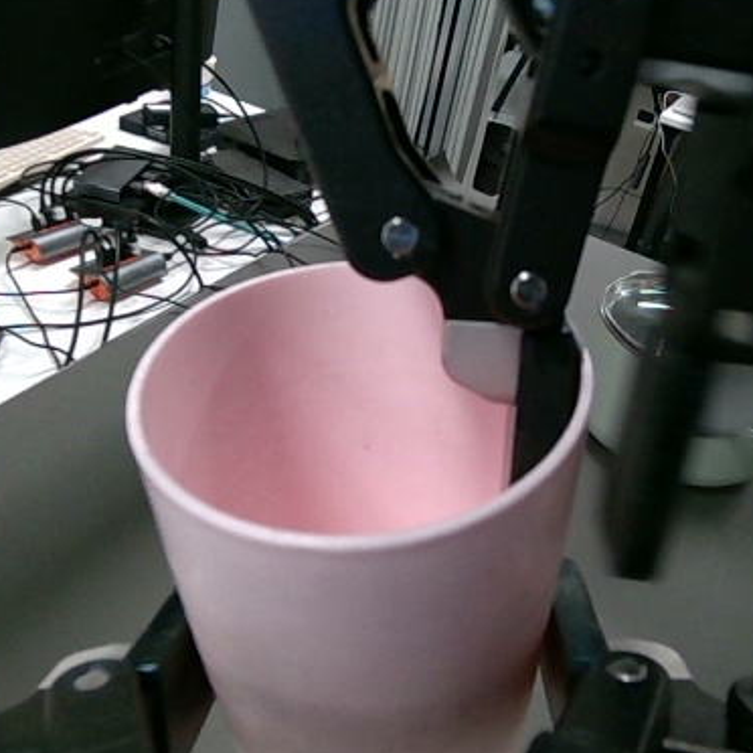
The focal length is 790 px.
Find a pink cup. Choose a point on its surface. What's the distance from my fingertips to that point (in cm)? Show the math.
Where the fingertips would meet: pixel (384, 631), depth ~ 16.4 cm
Pink cup: pixel (367, 573), depth ~ 8.9 cm
Ahead = object depth - fingertip depth = 8.9 - 16.4 = -7.5 cm
Right of the fingertips ~ 0.3 cm
Down from the fingertips ~ -3.5 cm
Total distance = sqrt(ahead**2 + right**2 + down**2) = sqrt((-7.5)**2 + 0.3**2 + (-3.5)**2) = 8.3 cm
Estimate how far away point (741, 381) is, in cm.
11.6
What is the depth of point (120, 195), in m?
1.024
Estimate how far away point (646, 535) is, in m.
0.133
